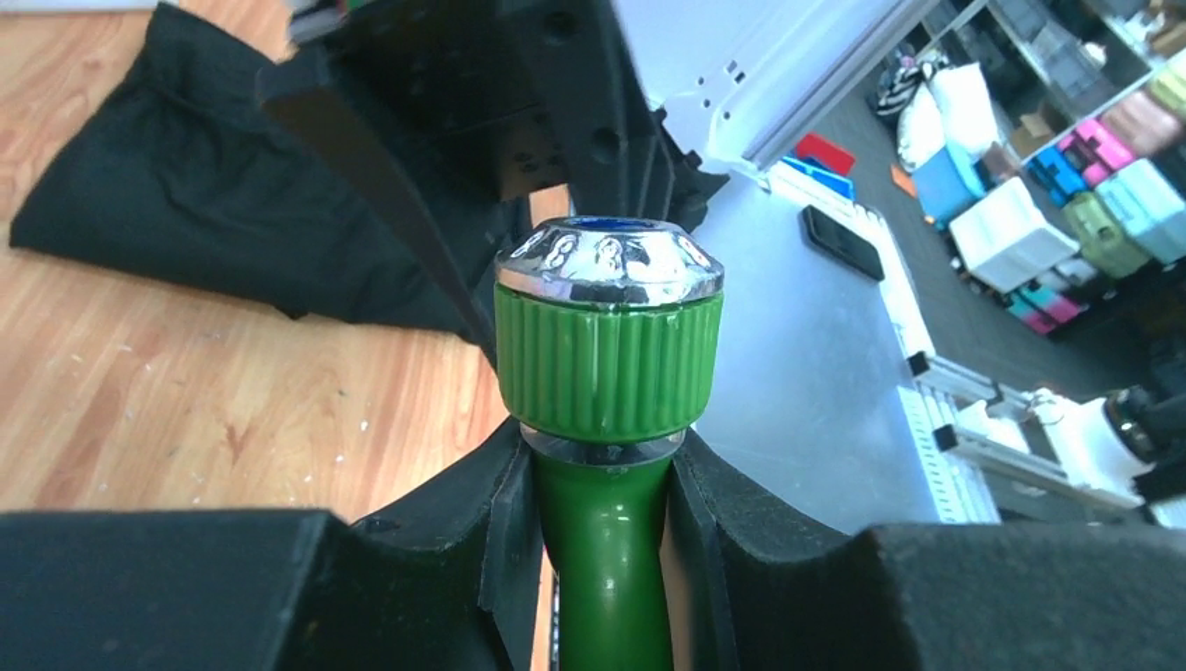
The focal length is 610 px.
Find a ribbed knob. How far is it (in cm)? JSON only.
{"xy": [607, 292], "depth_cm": 8.3}
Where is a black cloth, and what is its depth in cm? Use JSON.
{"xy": [183, 196], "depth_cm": 38.4}
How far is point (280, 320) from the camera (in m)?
0.387
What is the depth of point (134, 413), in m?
0.319
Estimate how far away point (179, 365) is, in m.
0.343
